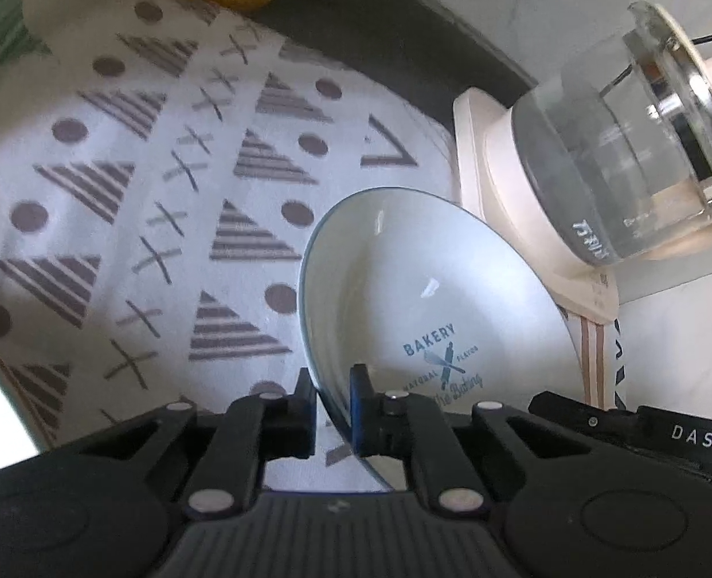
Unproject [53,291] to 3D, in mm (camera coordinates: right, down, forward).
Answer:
(-121, 2, 141)

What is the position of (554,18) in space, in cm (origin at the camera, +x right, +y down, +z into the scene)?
(18.1, -23.8, 29.5)

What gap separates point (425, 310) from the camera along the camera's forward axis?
0.220 meters

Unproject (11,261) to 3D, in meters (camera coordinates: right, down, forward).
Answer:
(-0.140, -0.010, 0.132)

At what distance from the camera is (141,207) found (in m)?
0.172

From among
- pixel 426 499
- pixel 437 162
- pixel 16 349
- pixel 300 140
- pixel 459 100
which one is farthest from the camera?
pixel 459 100

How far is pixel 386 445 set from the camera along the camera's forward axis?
4.17 inches

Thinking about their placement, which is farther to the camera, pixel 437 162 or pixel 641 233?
pixel 437 162

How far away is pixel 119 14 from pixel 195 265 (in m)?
0.161

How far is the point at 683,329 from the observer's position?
2.546ft

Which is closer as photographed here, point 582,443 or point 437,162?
point 582,443

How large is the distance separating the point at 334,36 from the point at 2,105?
0.734 ft

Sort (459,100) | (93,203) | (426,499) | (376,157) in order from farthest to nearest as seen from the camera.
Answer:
(459,100), (376,157), (93,203), (426,499)

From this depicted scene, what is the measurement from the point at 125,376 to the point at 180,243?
2.53 inches

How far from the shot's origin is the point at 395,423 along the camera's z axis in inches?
4.13

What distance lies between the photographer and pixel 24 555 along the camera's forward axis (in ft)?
0.120

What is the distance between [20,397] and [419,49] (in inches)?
13.87

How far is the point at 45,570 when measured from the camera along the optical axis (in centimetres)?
3.6

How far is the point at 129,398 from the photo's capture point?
0.491 ft

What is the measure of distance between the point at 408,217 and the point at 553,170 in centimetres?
11.5

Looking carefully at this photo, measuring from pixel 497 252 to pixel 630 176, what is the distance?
0.332 ft

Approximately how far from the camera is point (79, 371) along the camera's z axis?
14.0 cm
